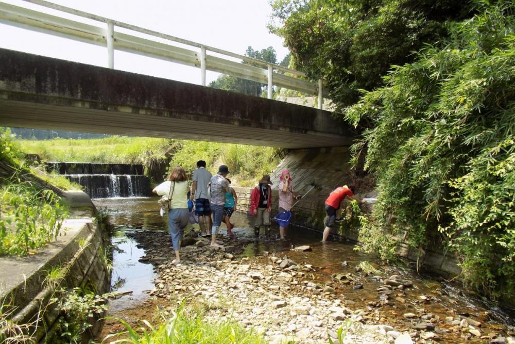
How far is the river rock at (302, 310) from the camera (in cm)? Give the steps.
Opposite edges: (294, 309), (310, 310)
Actual size ≈ 24.0 cm
Size in the image = √((310 - 294)² + (310 - 309)²) = 16 px
Focal length ≈ 300 px
Depth = focal length × actual size / size in the image = 300 × 24.0 / 16 = 450.0 cm
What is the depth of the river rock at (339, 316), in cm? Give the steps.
Opposite edges: (331, 316), (346, 316)
Actual size ≈ 21.5 cm
Size in the image = 346 - 331 = 15 px
Depth = focal length × actual size / size in the image = 300 × 21.5 / 15 = 430.0 cm
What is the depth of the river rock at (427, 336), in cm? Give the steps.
Opposite edges: (420, 336), (435, 334)
Actual size ≈ 20.0 cm
Size in the image = √((435 - 420)² + (336 - 334)²) = 15 px
Depth = focal length × actual size / size in the image = 300 × 20.0 / 15 = 400.0 cm
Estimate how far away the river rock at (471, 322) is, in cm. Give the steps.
Opposite edges: (462, 318), (481, 325)
Actual size ≈ 29.5 cm
Size in the image = √((481 - 462)² + (325 - 318)²) = 20 px
Depth = focal length × actual size / size in the image = 300 × 29.5 / 20 = 442.5 cm
